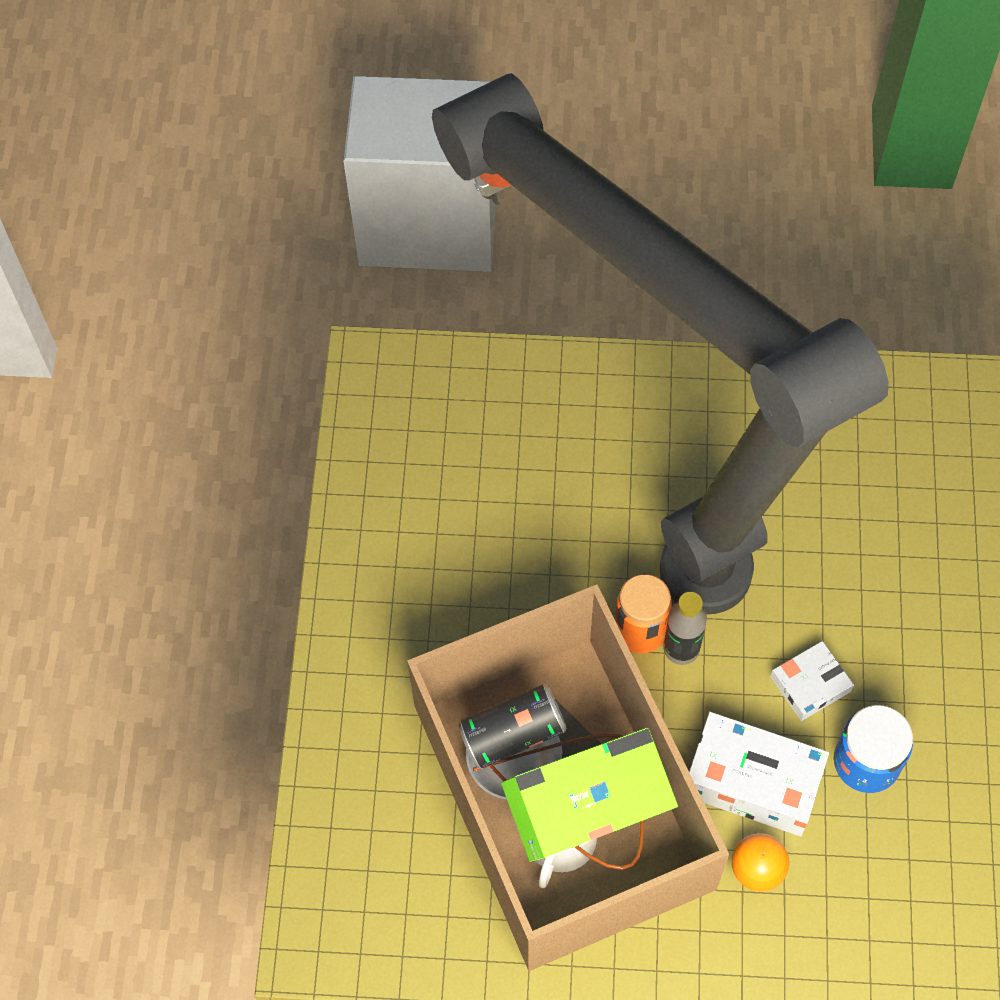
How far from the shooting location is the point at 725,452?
8.857 feet

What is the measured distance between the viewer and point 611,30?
156.65 inches

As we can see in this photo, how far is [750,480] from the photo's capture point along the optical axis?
217.8cm

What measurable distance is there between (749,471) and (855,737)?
0.442m

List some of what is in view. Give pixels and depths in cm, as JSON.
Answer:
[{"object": "can", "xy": [512, 726], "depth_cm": 236.2}, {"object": "bottle", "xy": [685, 629], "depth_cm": 245.8}]

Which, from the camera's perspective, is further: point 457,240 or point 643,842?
point 457,240

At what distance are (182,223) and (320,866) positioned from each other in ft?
5.656

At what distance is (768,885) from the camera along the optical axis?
2385 millimetres

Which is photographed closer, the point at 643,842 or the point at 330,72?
the point at 643,842

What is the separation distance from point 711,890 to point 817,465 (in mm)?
630

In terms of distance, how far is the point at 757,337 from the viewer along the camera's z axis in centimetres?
196.9

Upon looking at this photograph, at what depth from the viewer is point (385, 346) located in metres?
2.782

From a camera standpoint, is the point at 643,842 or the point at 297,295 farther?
the point at 297,295

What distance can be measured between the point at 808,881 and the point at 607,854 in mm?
257

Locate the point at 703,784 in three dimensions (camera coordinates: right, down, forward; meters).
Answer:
(0.257, 0.360, 2.422)

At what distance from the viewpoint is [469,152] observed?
2290mm

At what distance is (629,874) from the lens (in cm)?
243.8

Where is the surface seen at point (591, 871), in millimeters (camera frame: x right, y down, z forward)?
(117, 473, 2440)
